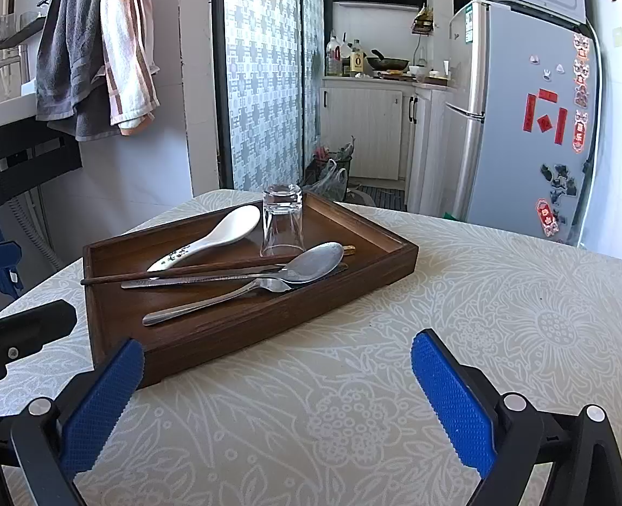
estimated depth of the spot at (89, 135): 58.0 cm
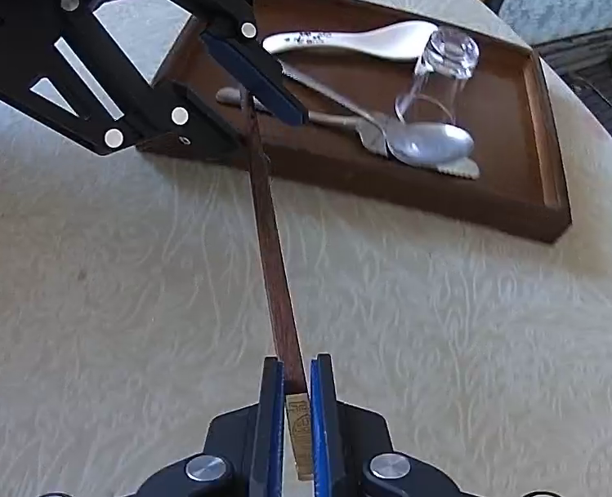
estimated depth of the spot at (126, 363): 24.2 cm
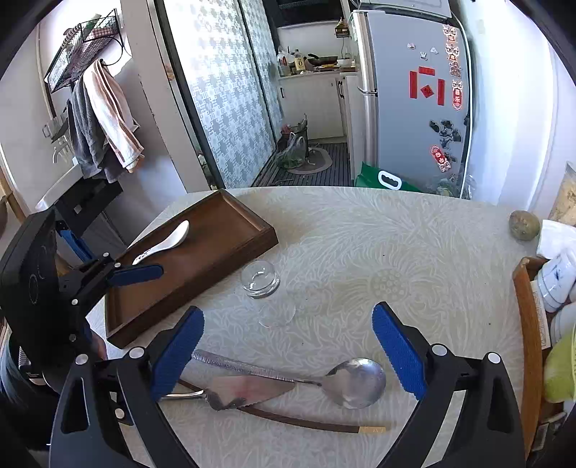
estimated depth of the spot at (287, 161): 169.2 cm
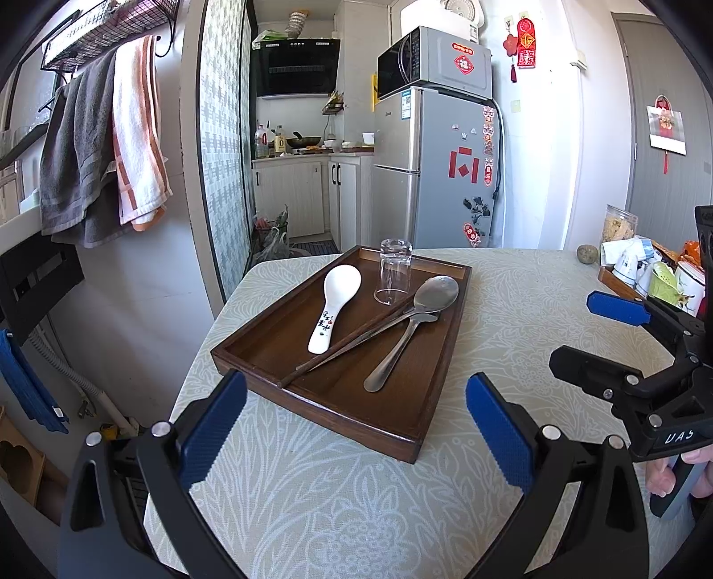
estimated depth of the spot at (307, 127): 213.9 cm
